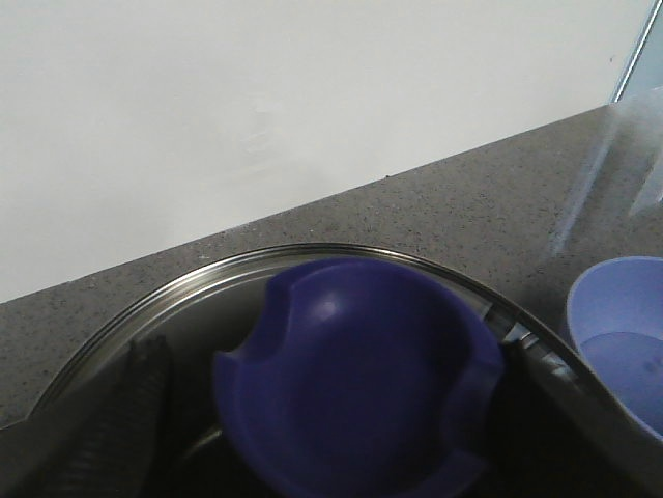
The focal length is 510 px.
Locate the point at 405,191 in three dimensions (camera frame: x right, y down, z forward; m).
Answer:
(0.070, -0.035, 0.486)

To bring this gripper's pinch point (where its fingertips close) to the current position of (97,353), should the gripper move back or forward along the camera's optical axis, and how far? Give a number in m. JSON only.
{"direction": "forward", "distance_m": 0.043}

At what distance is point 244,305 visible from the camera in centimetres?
18.3

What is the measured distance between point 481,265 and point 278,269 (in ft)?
0.882

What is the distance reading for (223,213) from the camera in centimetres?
41.5

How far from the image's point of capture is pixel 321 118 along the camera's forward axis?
0.413 metres

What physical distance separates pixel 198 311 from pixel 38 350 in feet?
0.686

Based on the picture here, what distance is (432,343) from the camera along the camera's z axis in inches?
4.60

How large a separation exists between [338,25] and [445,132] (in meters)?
0.188

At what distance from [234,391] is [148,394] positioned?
0.068 feet

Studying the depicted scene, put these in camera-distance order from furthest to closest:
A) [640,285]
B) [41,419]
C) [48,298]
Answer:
[48,298]
[640,285]
[41,419]

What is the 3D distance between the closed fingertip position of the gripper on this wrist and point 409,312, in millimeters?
23

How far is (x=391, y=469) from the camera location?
9.8 centimetres

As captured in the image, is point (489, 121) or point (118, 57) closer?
point (118, 57)

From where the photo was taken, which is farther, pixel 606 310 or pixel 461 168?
pixel 461 168

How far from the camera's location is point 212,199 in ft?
1.314

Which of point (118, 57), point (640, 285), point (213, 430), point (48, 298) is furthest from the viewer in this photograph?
point (48, 298)

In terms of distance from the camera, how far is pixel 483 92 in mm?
511

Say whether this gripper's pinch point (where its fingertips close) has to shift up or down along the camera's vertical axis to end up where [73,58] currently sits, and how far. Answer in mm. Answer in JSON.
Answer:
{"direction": "up", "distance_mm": 127}

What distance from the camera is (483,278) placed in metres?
0.408

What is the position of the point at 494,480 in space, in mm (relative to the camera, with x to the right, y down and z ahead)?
(31, 48, 98)

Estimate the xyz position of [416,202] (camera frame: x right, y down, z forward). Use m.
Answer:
(0.079, -0.024, 0.474)

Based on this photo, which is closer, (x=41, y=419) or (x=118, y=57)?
(x=41, y=419)

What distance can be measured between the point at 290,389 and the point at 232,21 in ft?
0.913

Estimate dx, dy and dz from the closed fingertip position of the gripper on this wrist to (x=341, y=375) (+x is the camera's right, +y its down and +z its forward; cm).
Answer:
(0.2, -0.1, -0.5)

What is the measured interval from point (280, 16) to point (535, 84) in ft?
1.079

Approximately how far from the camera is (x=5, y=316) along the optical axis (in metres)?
0.342
